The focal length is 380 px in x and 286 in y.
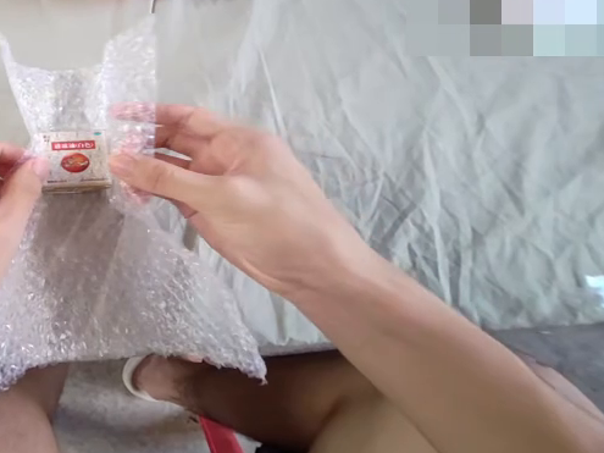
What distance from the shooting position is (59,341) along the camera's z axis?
21.9cm

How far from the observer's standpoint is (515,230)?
387 mm

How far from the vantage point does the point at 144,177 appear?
182mm

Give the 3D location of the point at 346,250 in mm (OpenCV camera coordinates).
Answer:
(16, 12, 198)

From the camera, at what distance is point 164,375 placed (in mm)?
624

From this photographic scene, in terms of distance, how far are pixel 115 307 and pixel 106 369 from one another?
0.577 m

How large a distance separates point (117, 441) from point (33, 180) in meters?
0.781

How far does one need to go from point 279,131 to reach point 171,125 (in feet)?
0.359

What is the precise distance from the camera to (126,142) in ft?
0.644

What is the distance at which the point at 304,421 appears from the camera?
42.3 cm

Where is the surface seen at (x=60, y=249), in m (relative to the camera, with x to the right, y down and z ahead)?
(-0.134, 0.027, 0.228)

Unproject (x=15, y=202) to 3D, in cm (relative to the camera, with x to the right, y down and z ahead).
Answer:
(-11.5, -0.9, 14.9)

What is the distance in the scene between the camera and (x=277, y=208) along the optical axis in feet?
0.610

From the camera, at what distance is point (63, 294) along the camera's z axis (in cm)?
22.7

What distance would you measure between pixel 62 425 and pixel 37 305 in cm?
65.1

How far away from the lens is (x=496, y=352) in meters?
0.232
